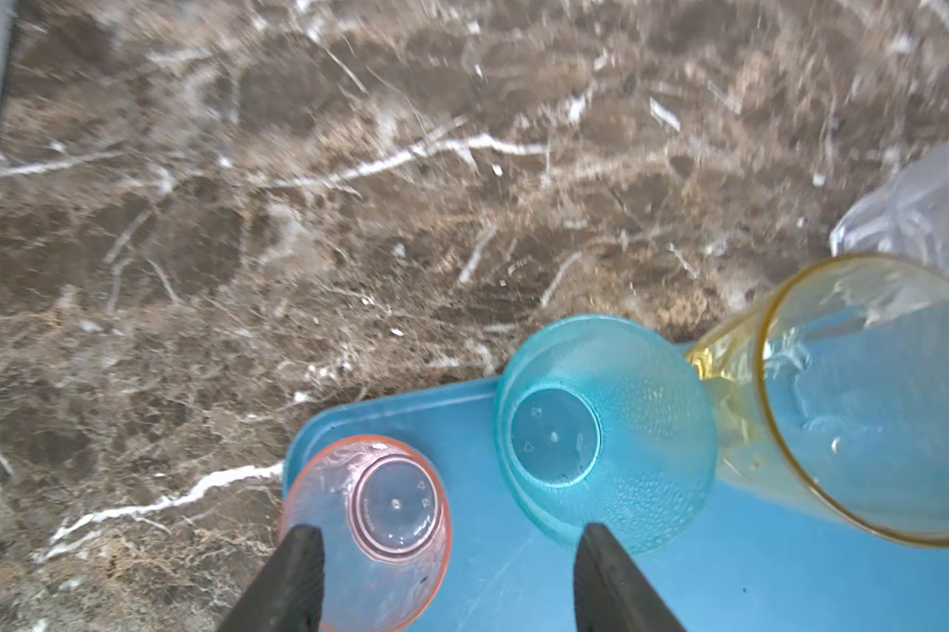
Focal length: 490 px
What is the distance that the fingertips are from the tray at x=831, y=620? approx. 28.4 centimetres
